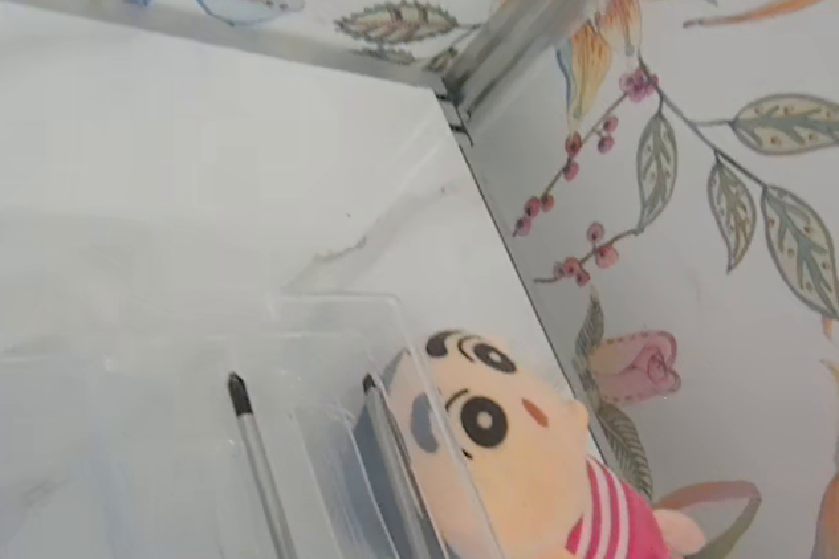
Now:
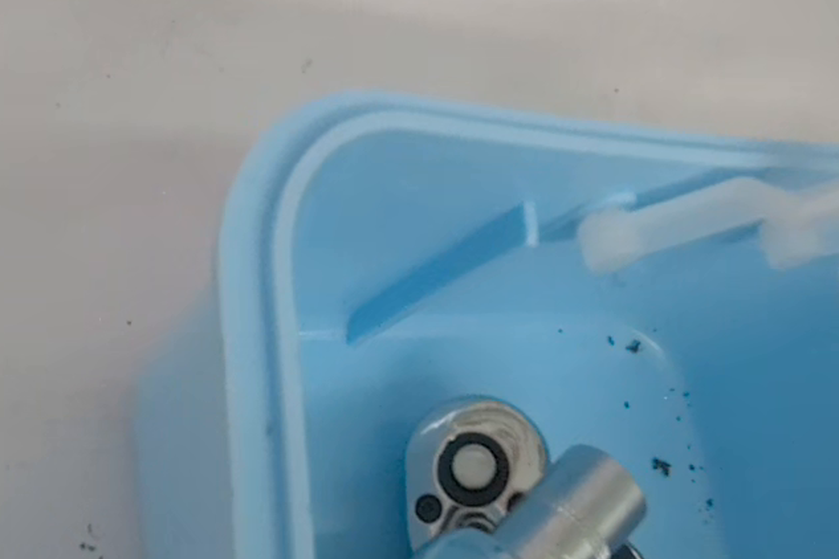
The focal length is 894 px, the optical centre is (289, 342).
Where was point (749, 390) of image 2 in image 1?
out of view
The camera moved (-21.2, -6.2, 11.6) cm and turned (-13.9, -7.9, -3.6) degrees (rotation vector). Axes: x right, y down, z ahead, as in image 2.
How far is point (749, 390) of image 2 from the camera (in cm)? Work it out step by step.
Same point in image 1: out of view, so can't triangulate
Depth by eye ≈ 20.1 cm
